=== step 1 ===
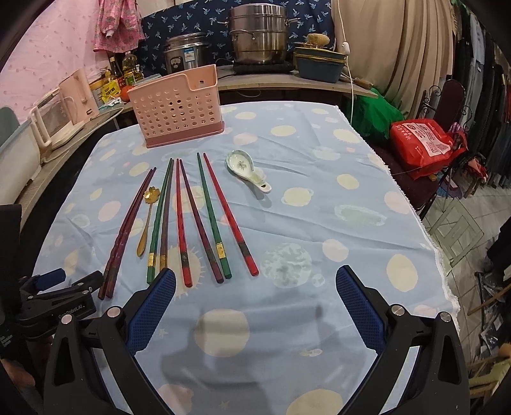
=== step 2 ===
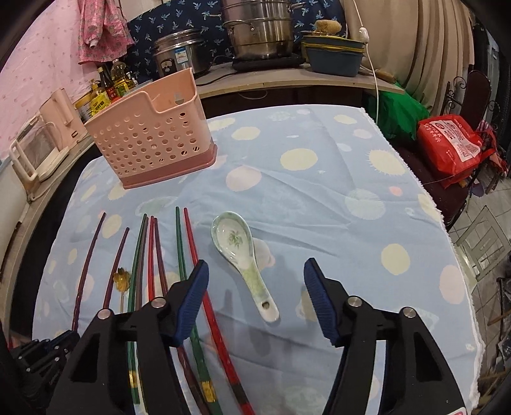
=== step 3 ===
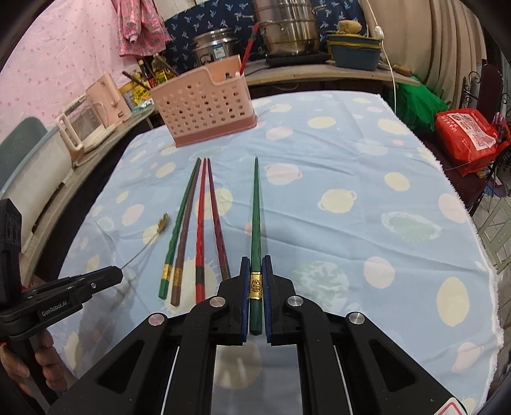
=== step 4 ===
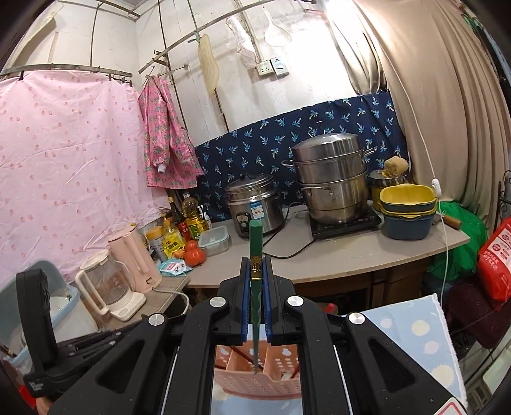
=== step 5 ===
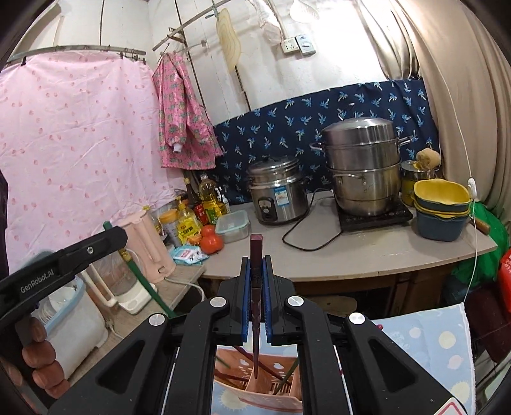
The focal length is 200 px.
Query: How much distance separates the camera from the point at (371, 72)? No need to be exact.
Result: 716 mm
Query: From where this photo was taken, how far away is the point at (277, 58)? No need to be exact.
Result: 838 mm
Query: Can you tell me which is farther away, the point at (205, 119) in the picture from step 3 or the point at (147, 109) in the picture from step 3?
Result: the point at (147, 109) in the picture from step 3
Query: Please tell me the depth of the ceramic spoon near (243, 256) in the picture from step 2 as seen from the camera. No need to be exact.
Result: 184 mm
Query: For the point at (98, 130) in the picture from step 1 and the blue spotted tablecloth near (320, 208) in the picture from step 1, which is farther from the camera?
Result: the point at (98, 130) in the picture from step 1
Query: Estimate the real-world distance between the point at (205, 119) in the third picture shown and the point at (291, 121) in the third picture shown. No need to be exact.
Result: 163 mm
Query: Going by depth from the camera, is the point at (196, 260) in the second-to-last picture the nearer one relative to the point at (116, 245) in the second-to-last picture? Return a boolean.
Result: false
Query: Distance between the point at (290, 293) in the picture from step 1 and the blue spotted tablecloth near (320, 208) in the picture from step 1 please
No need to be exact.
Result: 116 mm
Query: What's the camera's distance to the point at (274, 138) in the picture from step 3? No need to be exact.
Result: 308 mm
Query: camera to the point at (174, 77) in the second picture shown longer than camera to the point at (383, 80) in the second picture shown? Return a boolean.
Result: false
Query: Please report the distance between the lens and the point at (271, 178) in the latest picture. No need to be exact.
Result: 772 mm
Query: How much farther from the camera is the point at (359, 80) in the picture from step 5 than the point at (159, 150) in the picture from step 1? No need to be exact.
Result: 394 mm
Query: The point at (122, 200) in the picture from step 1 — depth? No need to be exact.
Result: 276 mm
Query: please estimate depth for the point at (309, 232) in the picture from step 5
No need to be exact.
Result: 735 mm
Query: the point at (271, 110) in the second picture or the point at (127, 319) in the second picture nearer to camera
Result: the point at (127, 319) in the second picture
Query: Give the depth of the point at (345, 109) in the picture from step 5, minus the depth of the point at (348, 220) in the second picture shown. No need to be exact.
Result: 578 mm
